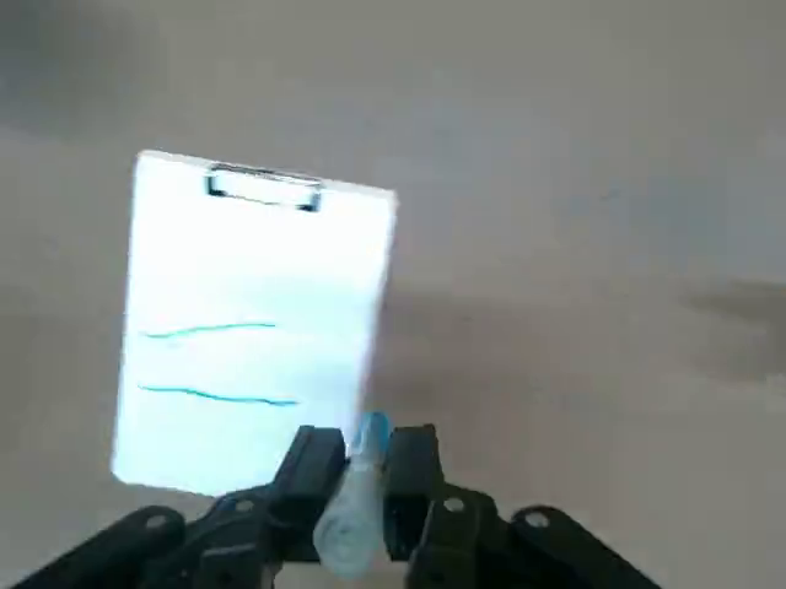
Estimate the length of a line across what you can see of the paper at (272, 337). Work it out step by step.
True size: about 22.2 cm
Endpoints: (126, 314), (372, 353)
Size in pixels = sqrt((372 - 126)^2 + (353 - 314)^2) = 249 px
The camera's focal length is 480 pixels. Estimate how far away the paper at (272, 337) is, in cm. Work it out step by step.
Depth = focal length * true size / size in pixels = 480 * 22.2 / 249 = 42.8 cm
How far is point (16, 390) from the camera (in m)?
0.43
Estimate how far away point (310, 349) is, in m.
0.43
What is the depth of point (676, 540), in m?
0.46
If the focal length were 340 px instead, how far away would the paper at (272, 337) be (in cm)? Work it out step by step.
Depth = focal length * true size / size in pixels = 340 * 22.2 / 249 = 30.3 cm
